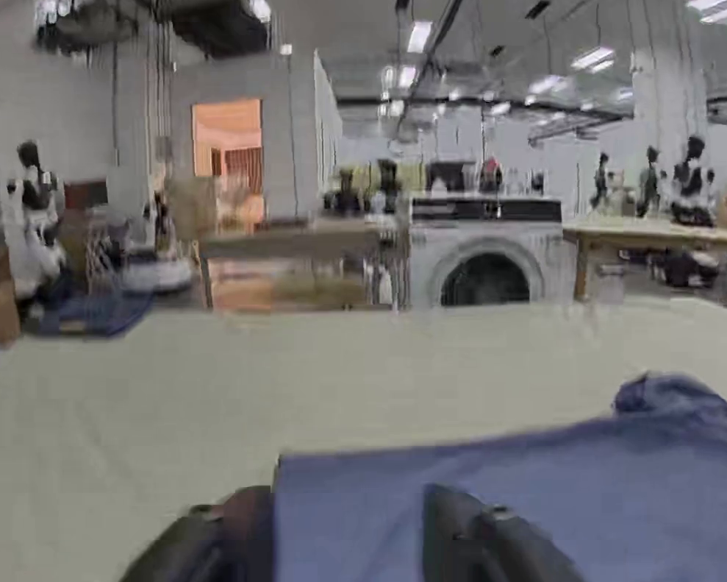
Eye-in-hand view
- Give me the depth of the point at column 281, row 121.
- That's 600.4 centimetres.
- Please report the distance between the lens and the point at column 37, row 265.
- Its depth is about 297.7 centimetres.
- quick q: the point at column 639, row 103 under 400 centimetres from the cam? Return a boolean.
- false
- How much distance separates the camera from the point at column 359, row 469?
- The point at column 359, row 469 sits about 43.1 centimetres away.
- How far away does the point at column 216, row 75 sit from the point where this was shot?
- Somewhere near 575.9 centimetres.
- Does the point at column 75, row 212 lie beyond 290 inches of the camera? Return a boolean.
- false
